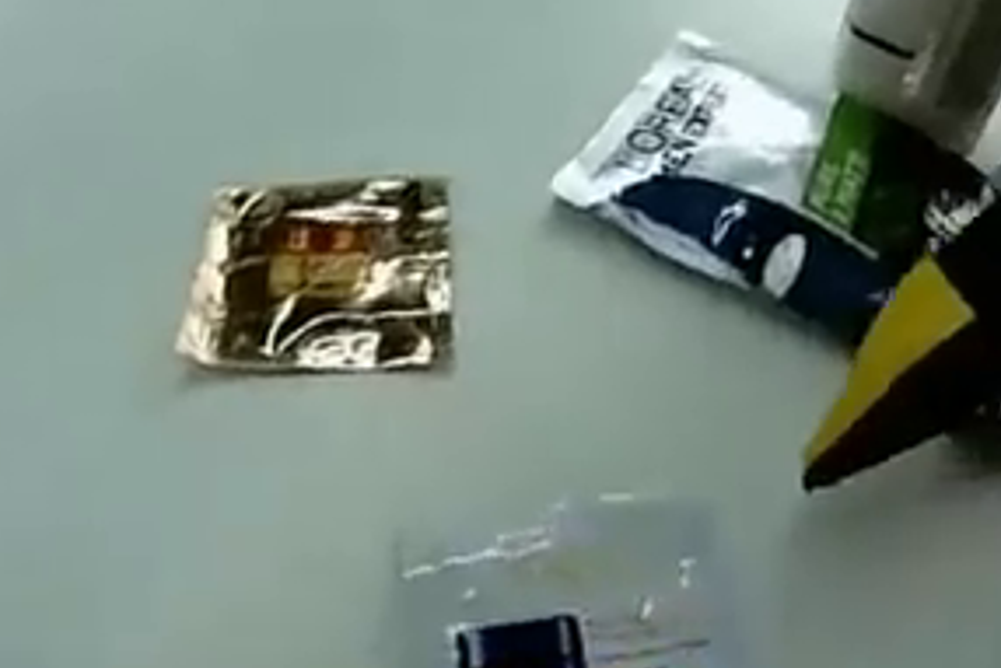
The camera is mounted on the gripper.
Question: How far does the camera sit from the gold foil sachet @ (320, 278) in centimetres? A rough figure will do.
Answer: 18

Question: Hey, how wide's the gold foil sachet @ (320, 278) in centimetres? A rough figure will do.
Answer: 6

